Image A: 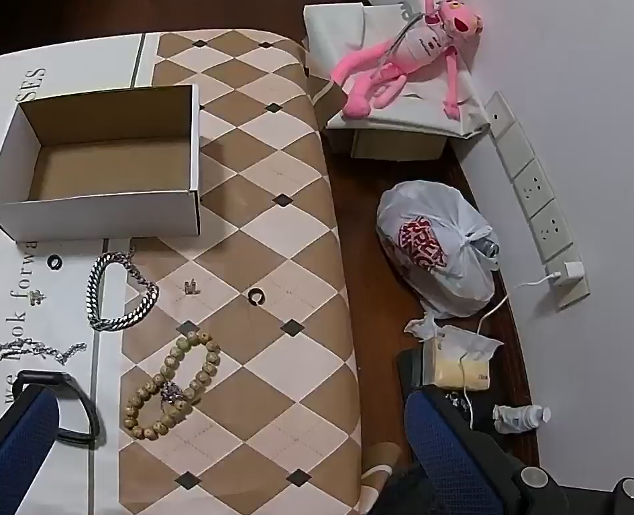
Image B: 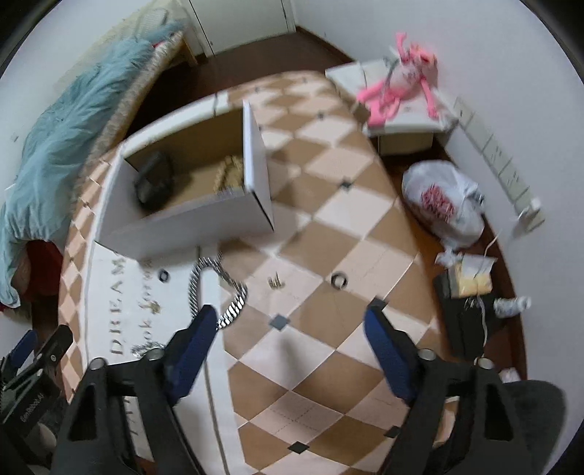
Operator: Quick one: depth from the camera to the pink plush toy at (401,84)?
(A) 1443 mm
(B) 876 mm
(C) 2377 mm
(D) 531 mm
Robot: D
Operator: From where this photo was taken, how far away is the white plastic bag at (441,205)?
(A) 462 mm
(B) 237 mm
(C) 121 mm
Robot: A
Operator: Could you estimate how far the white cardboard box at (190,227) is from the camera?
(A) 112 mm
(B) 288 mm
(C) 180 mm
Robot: C
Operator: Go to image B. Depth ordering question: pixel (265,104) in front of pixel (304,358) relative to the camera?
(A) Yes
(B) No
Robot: B
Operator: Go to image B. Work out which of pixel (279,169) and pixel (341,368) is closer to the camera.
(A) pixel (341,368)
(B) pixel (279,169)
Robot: A
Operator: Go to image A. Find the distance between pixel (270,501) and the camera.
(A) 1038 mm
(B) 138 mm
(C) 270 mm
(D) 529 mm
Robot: C
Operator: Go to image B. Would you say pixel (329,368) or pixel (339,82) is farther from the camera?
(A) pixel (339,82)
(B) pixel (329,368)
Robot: A
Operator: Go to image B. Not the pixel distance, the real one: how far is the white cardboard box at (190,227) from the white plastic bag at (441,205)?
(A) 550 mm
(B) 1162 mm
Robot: A
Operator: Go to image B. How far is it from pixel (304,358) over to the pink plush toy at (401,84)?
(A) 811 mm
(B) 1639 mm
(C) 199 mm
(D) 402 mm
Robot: A
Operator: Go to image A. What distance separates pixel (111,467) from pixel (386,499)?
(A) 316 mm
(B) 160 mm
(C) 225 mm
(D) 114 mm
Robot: C
